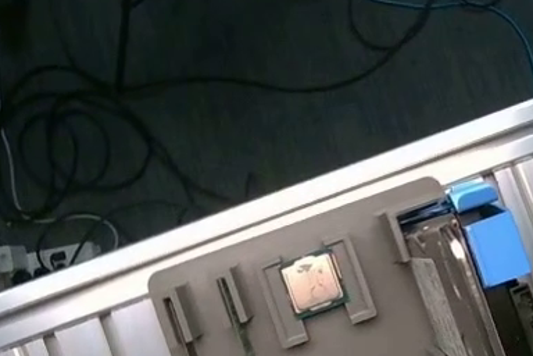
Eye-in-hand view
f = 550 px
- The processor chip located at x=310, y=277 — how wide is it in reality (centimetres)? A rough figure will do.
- 4 cm
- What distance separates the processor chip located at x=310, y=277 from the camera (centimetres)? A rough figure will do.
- 35 cm
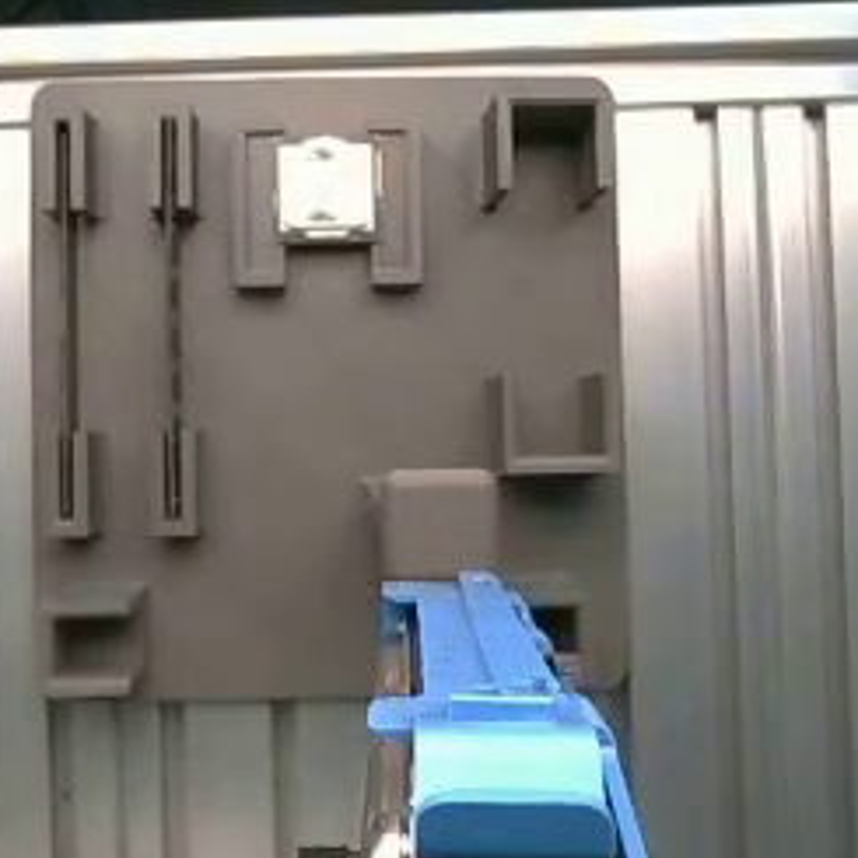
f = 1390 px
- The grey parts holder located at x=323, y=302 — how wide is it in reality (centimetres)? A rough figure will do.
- 20 cm
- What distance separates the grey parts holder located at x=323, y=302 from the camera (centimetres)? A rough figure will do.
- 48 cm
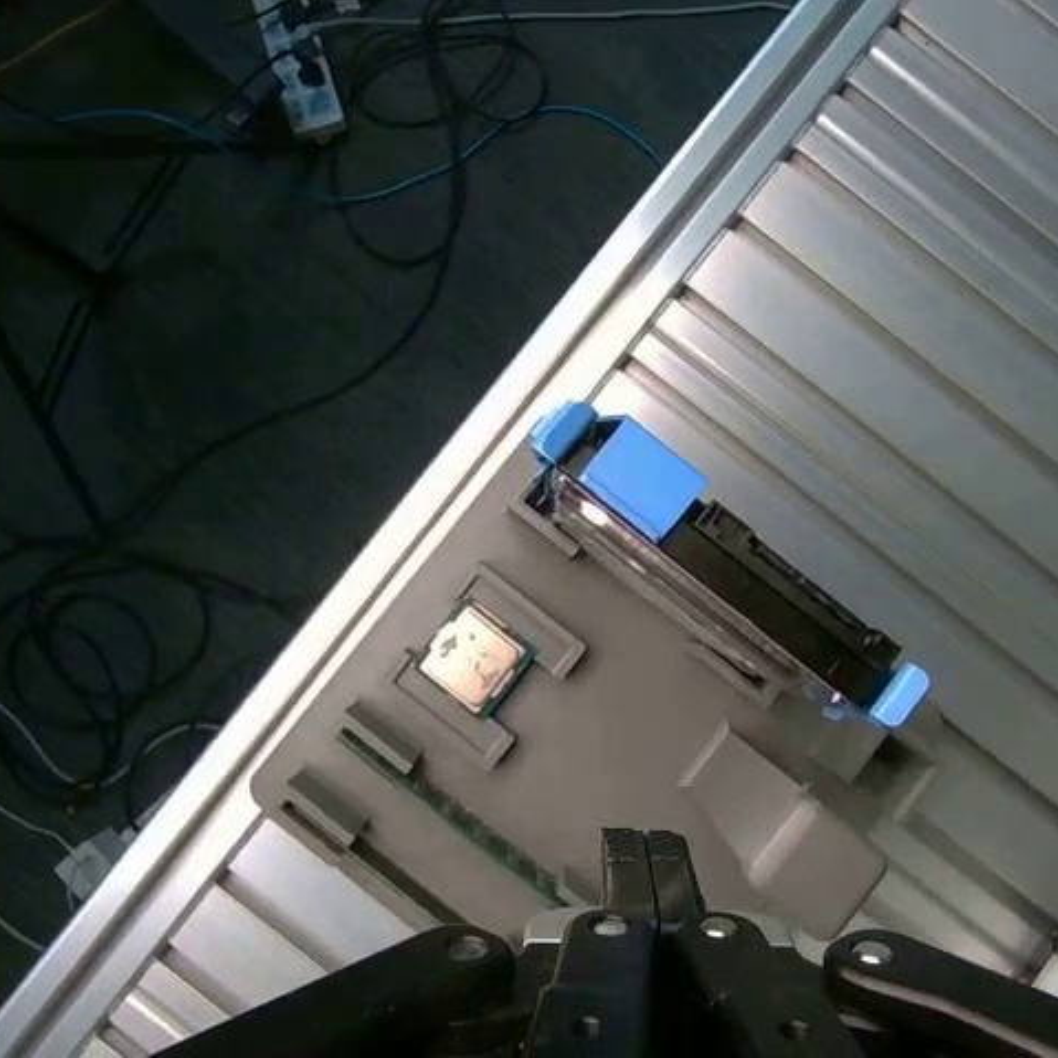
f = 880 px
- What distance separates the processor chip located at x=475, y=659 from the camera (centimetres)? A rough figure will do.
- 35 cm
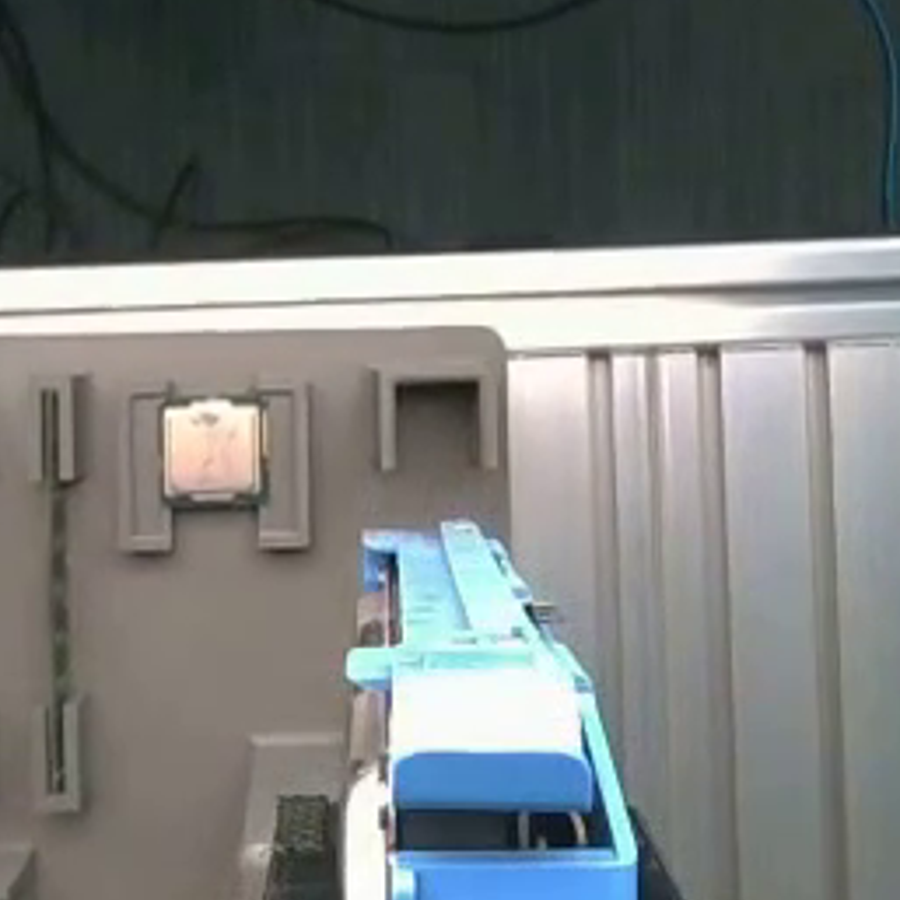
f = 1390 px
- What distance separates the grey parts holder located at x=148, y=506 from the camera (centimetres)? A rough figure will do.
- 47 cm
